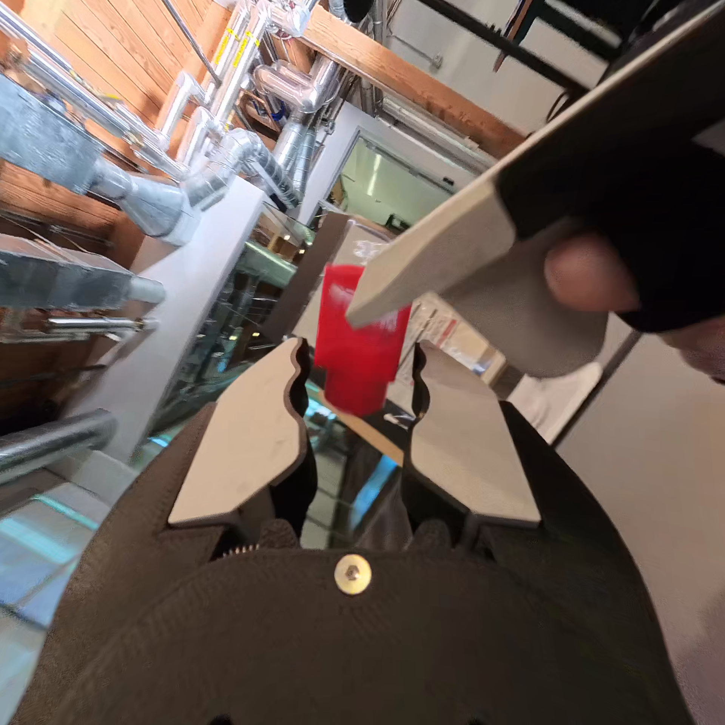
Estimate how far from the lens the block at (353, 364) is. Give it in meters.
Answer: 0.11 metres
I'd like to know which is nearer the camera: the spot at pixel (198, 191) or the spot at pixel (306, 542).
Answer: The spot at pixel (198, 191)
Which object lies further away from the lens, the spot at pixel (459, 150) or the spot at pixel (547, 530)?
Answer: The spot at pixel (459, 150)
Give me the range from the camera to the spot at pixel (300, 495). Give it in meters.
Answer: 0.07 metres
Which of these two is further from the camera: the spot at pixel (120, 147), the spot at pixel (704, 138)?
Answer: The spot at pixel (120, 147)
